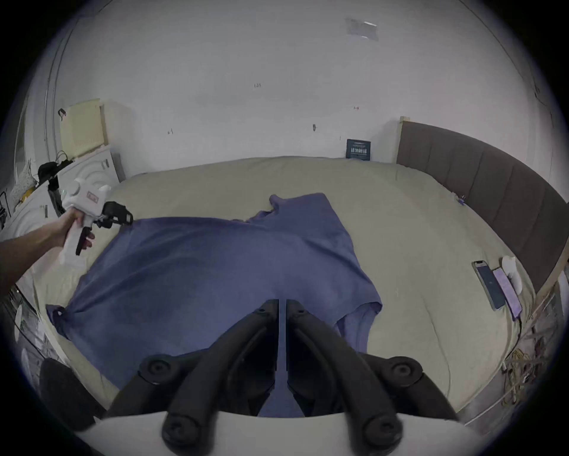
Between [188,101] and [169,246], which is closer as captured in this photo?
[169,246]

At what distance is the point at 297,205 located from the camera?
388 millimetres

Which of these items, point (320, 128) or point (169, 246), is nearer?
point (169, 246)

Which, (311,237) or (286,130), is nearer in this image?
(311,237)

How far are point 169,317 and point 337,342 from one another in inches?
9.12

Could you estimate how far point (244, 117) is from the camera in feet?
2.817

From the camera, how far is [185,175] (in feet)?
2.440

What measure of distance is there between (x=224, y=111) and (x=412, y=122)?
114.2 cm

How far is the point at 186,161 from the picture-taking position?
0.998 meters

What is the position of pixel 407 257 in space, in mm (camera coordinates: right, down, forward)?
(240, 57, 269)

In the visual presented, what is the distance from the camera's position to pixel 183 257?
25.5cm

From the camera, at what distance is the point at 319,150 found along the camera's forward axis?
3.239 ft

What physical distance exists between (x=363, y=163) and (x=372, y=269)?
76.3 cm

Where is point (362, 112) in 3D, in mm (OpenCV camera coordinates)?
(490, -728, 826)

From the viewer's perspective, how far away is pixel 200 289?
21.8cm

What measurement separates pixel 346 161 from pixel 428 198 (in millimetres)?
491

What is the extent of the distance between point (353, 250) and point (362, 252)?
19 millimetres

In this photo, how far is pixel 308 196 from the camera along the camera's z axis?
0.419 meters

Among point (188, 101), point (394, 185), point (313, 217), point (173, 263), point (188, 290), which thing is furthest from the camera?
point (188, 101)

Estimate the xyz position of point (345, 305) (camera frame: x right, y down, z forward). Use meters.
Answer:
(0.080, 0.103, 0.200)

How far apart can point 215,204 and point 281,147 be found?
702mm

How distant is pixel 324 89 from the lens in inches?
29.85

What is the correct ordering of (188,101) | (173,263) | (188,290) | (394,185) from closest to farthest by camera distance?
1. (188,290)
2. (173,263)
3. (394,185)
4. (188,101)
